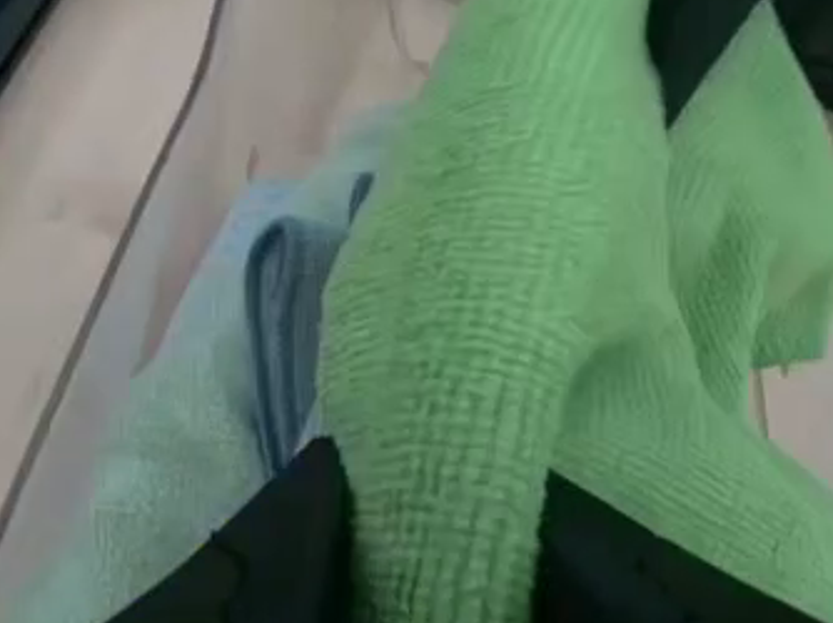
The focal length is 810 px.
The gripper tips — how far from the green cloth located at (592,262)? 4 centimetres.
